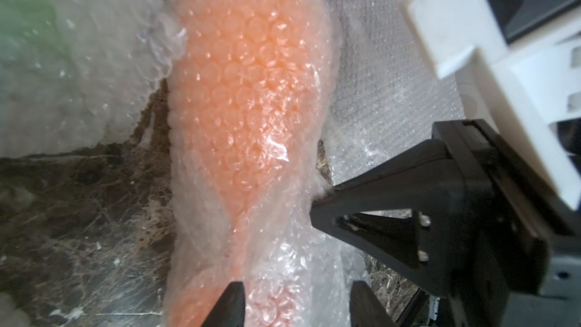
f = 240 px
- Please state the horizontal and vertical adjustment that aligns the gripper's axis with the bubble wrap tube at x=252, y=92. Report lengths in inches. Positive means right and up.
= [-0.8, 2.5]
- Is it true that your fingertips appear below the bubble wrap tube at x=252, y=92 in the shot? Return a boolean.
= true
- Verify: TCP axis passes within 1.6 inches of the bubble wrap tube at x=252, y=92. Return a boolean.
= false
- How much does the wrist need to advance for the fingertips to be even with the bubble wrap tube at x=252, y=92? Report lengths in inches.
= 1.9
